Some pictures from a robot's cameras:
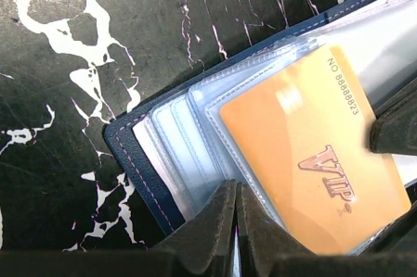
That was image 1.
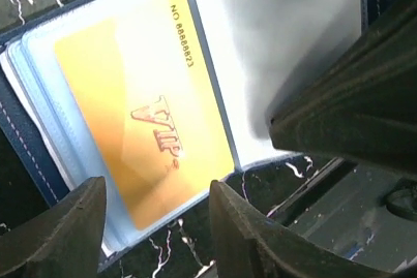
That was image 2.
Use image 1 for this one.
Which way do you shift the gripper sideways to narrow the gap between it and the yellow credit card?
right
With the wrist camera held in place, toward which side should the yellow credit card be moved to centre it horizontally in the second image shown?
right
